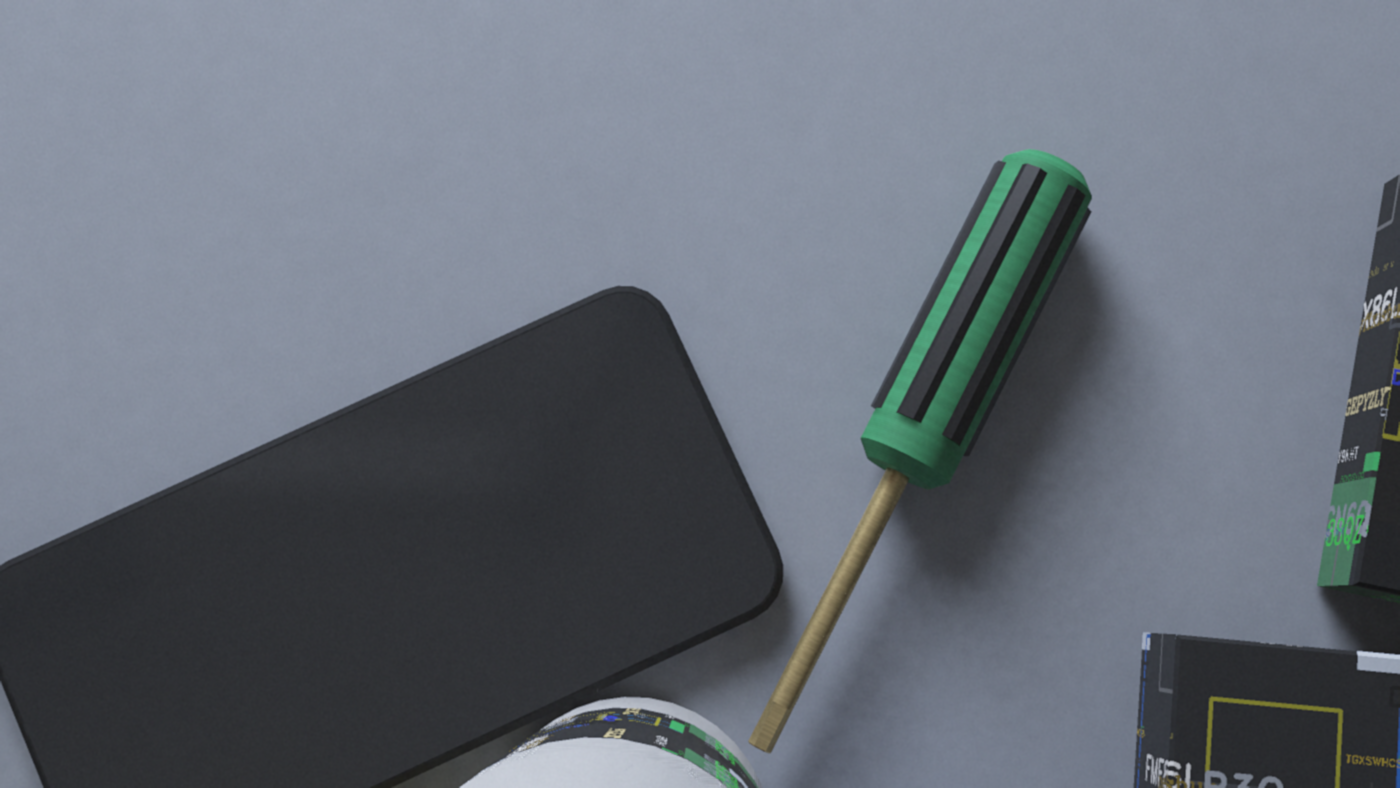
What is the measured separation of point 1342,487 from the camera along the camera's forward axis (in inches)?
14.32

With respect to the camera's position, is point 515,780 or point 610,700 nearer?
point 515,780

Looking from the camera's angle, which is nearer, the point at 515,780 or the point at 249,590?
the point at 515,780

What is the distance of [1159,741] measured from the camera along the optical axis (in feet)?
1.131

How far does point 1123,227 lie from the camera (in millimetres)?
378

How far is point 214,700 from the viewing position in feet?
1.176

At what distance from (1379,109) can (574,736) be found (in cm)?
23.9

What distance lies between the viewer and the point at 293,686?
1.176 ft

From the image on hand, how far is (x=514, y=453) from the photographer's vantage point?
36.4 cm

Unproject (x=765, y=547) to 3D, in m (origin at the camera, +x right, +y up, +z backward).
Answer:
(0.014, -0.032, -0.361)

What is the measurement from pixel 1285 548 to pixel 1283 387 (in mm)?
35

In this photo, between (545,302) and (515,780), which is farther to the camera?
(545,302)

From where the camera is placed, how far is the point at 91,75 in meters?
0.384

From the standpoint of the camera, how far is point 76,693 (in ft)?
1.177

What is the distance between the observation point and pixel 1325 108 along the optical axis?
14.99 inches

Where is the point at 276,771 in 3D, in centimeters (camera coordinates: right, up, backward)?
(-8.8, -7.8, -35.6)

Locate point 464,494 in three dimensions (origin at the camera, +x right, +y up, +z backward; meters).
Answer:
(-0.050, -0.021, -0.363)

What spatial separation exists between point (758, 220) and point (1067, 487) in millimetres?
89

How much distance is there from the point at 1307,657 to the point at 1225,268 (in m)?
0.088

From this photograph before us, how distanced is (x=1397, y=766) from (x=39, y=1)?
0.331 m

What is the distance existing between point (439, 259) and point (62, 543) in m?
0.100
